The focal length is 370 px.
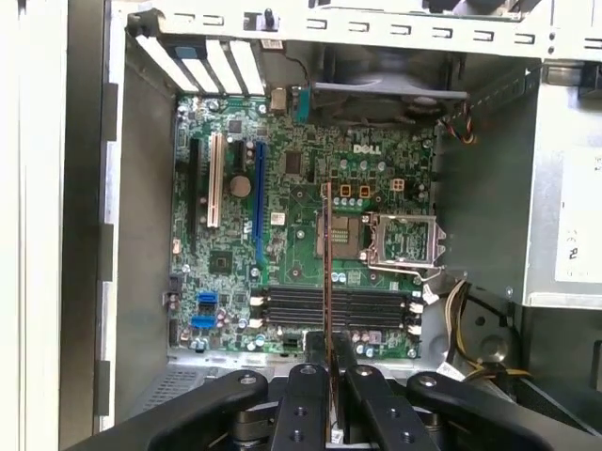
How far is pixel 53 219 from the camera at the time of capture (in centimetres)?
36.1

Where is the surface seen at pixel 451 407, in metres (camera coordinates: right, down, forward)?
(0.040, 0.048, 0.098)

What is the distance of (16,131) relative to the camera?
0.36 metres

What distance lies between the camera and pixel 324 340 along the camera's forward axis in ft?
0.51

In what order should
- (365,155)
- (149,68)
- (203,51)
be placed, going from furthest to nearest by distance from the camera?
1. (365,155)
2. (149,68)
3. (203,51)

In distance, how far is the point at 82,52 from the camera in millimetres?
192

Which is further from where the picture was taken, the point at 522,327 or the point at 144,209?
the point at 522,327

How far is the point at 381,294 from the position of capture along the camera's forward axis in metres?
0.35

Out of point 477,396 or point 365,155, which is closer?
point 477,396

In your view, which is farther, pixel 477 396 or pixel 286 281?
pixel 286 281

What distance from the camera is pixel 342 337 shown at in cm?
15.6

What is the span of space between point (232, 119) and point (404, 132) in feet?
0.54

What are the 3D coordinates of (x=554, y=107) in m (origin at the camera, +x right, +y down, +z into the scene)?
(0.145, -0.070, 0.211)

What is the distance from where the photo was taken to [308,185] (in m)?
0.35

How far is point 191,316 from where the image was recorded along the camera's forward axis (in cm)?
35.8

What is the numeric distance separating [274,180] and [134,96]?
137 millimetres

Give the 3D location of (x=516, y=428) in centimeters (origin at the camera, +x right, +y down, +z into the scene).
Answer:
(5.0, 4.6, 8.5)

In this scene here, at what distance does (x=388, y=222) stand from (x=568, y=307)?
0.541 ft

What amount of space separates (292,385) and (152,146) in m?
0.26

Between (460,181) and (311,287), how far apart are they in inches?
6.42

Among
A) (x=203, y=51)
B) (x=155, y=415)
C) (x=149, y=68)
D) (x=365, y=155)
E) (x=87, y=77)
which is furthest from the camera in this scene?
(x=365, y=155)

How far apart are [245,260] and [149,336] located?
107 millimetres

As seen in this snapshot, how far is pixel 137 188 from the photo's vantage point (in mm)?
284
